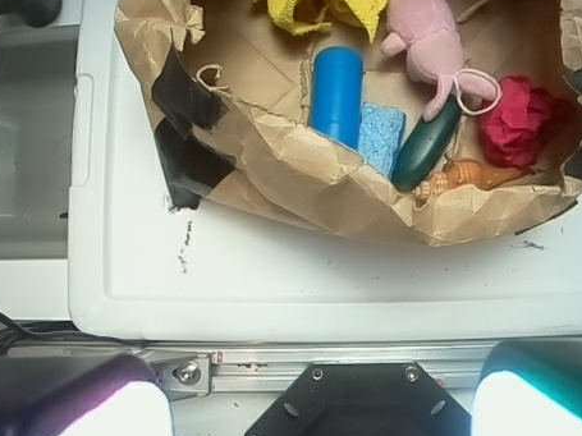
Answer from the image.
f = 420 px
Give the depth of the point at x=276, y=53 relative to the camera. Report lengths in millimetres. 309 mm
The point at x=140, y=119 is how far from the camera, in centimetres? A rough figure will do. 33 cm
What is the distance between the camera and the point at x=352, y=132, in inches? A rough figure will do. 11 in
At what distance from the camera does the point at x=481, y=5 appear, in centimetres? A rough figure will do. 29 cm
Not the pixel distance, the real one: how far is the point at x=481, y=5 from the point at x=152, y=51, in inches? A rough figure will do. 9 in
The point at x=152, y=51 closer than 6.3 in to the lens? no
